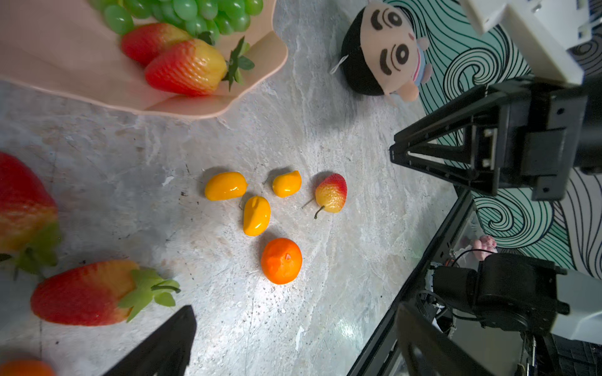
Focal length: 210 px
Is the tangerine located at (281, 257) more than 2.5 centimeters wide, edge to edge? Yes
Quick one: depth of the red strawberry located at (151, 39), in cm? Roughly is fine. About 17 centimeters
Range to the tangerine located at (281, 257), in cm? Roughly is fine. About 20 centimeters
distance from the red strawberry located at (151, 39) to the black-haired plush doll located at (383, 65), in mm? About 264 millimeters
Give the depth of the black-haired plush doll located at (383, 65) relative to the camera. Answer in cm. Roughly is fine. About 28 centimeters
